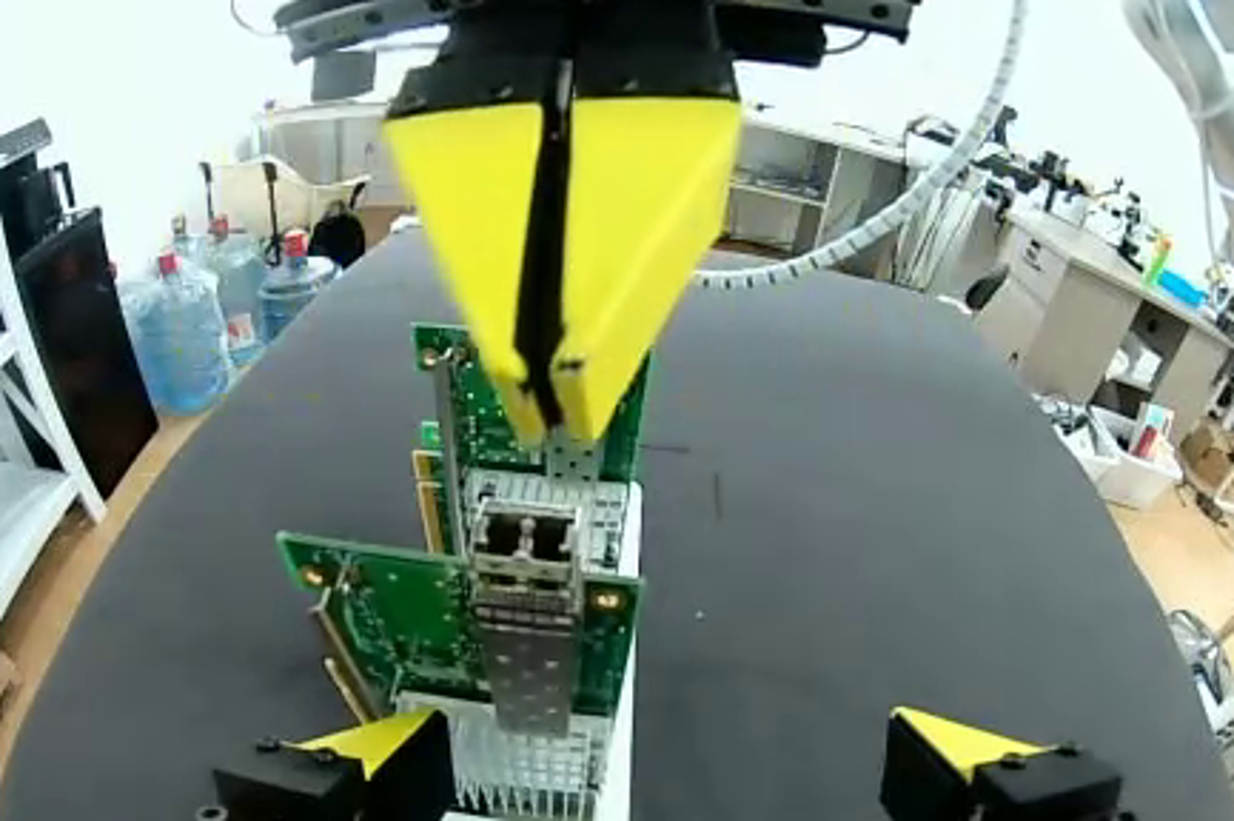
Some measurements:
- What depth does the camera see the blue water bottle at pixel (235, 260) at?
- 53.9 inches
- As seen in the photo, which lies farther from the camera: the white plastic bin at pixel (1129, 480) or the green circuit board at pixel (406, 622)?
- The white plastic bin
